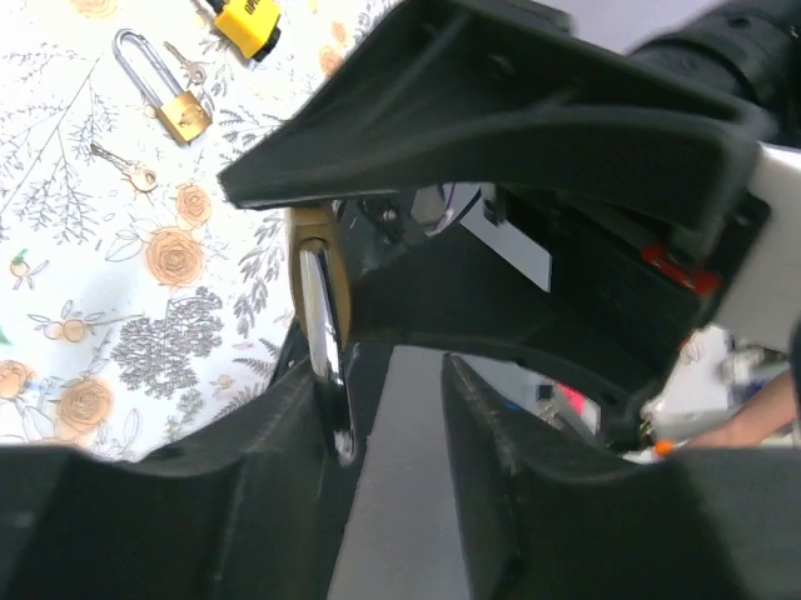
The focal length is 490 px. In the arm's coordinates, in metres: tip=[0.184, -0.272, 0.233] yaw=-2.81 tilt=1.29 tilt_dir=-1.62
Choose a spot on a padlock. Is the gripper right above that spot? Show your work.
Padlock: at (182, 113)
Spot straight below the gripper: (90, 384)
Error right in the image ≈ 0.026 m
Error up in the image ≈ 0.181 m
Image right, in the arm's axes = (cos(yaw), sin(yaw)) = (cos(-2.81), sin(-2.81)) = (-0.946, -0.326)
Image up, in the arm's axes = (-sin(yaw), cos(yaw)) = (0.326, -0.946)
Move = error right × image right + error up × image up = 0.026 × (-0.946, -0.326) + 0.181 × (0.326, -0.946) = (0.034, -0.180) m
New position = tip + move = (0.184, -0.272) + (0.034, -0.180) = (0.218, -0.452) m
Distance to move = √(0.034² + (-0.180)²) = 0.183 m
Lined up (within 0.02 m)? 0.183 ≥ 0.02, so no
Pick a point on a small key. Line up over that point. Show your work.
Small key: at (193, 68)
Spot straight below the gripper: (90, 384)
Error right in the image ≈ 0.034 m
Error up in the image ≈ 0.226 m
Image right, in the arm's axes = (cos(yaw), sin(yaw)) = (cos(-2.81), sin(-2.81)) = (-0.946, -0.326)
Image up, in the arm's axes = (-sin(yaw), cos(yaw)) = (0.326, -0.946)
Move = error right × image right + error up × image up = 0.034 × (-0.946, -0.326) + 0.226 × (0.326, -0.946) = (0.042, -0.225) m
New position = tip + move = (0.184, -0.272) + (0.042, -0.225) = (0.226, -0.497) m
Distance to move = √(0.042² + (-0.225)²) = 0.229 m
Lined up to begin with (within 0.02 m)? 0.229 ≥ 0.02, so no
